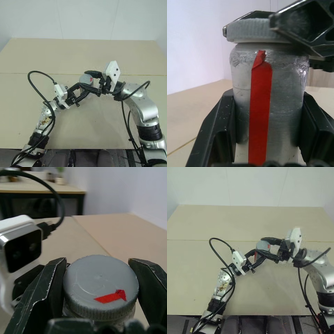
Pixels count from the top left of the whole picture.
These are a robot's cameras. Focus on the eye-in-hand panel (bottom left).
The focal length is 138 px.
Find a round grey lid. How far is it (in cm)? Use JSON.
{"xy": [99, 279], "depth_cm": 7.8}
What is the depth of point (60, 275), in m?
0.08
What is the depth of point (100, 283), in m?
0.08
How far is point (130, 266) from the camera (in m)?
0.10
